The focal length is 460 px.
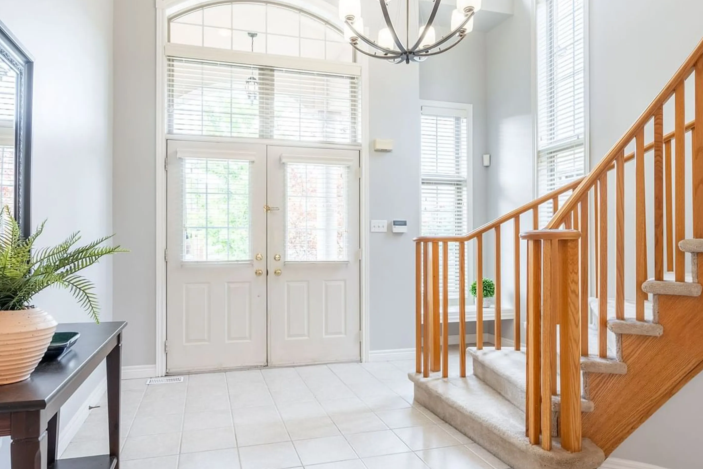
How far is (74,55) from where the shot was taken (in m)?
2.75

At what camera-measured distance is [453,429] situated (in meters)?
2.79

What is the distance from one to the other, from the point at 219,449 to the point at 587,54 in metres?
4.09

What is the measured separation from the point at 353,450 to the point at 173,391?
1680 millimetres

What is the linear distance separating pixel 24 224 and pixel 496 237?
2804mm

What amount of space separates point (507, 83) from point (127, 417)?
4.69 m

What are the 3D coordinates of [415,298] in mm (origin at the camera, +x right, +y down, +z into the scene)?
(533, 542, 3886)

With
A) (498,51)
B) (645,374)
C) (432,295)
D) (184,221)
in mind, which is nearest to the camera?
(645,374)

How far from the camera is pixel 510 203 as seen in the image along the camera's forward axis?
4.92m

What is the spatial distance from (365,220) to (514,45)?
248cm

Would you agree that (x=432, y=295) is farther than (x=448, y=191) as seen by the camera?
No

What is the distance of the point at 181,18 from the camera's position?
4.06 metres

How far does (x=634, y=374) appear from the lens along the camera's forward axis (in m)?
2.16

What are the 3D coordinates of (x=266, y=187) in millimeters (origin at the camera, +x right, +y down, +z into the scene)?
(-772, -424, 4112)

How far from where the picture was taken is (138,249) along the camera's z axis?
380 centimetres

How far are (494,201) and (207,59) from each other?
3290 mm

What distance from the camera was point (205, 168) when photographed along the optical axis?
13.0ft

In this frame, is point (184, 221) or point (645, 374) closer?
point (645, 374)

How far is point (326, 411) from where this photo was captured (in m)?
3.10

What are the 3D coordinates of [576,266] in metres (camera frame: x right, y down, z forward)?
(1.00, 0.14, 2.08)

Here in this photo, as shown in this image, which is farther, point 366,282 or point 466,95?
point 466,95

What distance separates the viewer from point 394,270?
14.6ft

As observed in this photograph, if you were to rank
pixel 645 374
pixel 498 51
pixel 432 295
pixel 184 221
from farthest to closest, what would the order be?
pixel 498 51 > pixel 184 221 > pixel 432 295 > pixel 645 374
